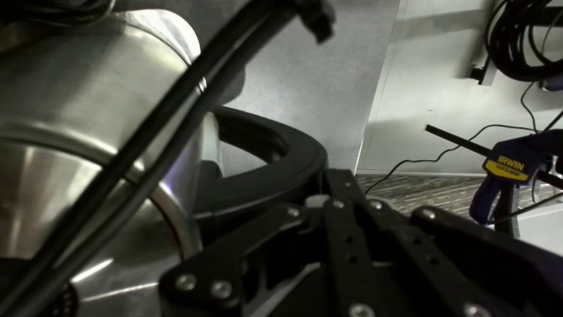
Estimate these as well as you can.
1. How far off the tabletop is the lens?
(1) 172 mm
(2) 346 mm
2
